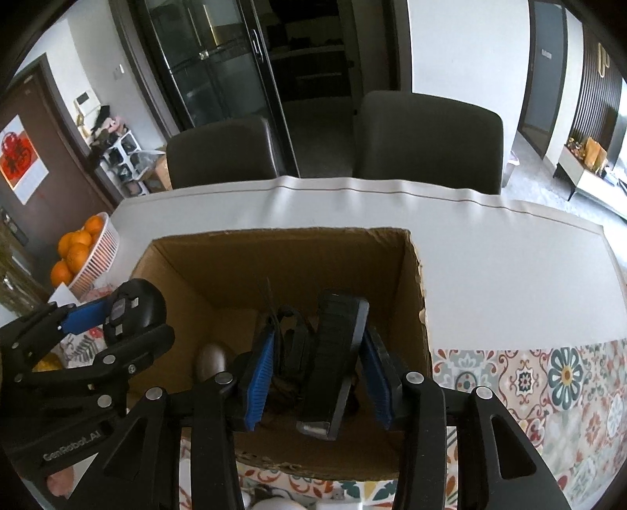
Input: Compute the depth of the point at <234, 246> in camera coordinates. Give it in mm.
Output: 181 millimetres
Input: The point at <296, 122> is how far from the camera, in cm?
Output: 223.2 centimetres
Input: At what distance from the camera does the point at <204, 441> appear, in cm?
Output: 4.7 centimetres
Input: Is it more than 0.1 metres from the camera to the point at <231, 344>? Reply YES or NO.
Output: YES
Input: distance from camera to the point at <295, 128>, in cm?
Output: 215.9 centimetres
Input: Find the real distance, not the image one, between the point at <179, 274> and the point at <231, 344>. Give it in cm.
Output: 10.7 centimetres
